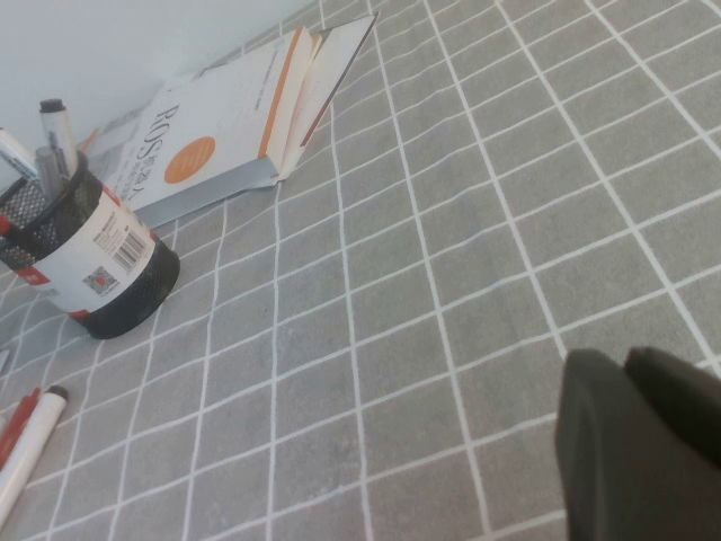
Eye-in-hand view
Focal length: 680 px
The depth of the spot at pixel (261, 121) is 54.9 centimetres.
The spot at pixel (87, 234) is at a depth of 43.6 centimetres.
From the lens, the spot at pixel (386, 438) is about 30.7 centimetres away.
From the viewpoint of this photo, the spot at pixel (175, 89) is 72.4 centimetres away.
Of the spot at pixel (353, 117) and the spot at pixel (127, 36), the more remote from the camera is the spot at pixel (127, 36).
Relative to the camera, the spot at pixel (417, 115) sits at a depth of 47.7 centimetres.
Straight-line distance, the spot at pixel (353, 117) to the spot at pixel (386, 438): 29.3 centimetres.
